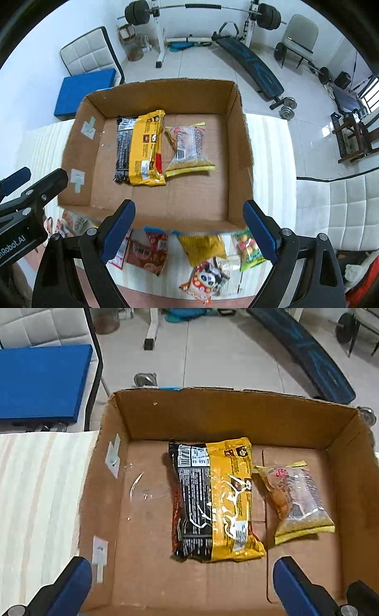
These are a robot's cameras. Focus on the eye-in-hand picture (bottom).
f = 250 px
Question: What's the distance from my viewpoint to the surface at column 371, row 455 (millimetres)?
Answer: 259 millimetres

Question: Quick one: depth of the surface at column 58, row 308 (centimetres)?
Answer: 74.4 centimetres

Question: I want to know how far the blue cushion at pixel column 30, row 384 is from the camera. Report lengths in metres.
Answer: 0.742 metres

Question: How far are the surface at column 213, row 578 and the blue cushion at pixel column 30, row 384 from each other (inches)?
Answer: 33.3 inches

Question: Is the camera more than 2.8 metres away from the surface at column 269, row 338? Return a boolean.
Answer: false

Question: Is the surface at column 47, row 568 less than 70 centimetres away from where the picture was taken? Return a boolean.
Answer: true

